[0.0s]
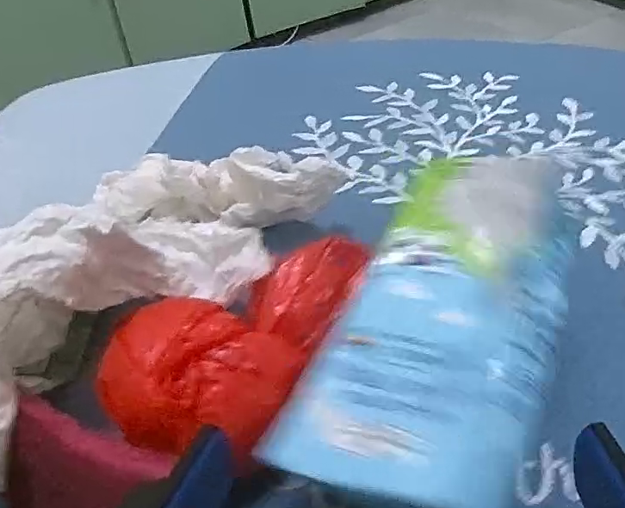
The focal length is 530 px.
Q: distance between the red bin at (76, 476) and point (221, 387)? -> 4.5 centimeters
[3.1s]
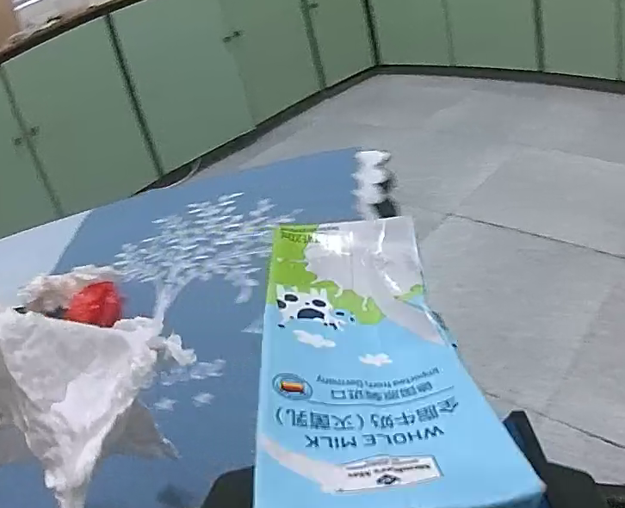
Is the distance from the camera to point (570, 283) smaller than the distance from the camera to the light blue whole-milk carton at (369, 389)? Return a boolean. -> false
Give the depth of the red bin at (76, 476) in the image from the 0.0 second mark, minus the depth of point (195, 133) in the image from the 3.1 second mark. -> -193.1 centimeters
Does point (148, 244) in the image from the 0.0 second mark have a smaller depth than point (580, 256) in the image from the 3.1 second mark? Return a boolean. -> true
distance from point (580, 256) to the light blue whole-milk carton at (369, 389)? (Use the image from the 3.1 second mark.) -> 113.1 centimeters
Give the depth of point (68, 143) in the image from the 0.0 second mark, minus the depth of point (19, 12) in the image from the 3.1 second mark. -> -142.2 centimeters
